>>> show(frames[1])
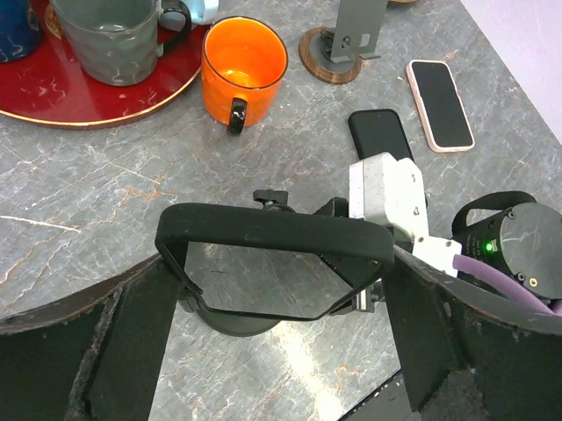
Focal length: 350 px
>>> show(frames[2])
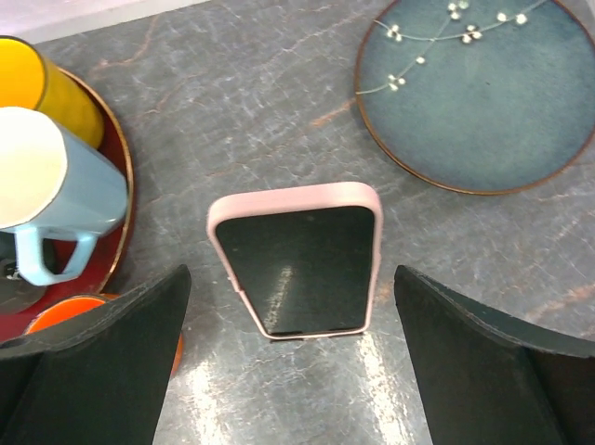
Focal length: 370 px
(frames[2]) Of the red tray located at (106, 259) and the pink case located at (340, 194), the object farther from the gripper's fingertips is the red tray.
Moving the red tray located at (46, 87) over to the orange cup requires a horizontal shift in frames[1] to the right.
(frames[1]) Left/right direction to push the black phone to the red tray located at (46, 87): left.
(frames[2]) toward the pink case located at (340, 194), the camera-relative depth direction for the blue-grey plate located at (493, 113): closer
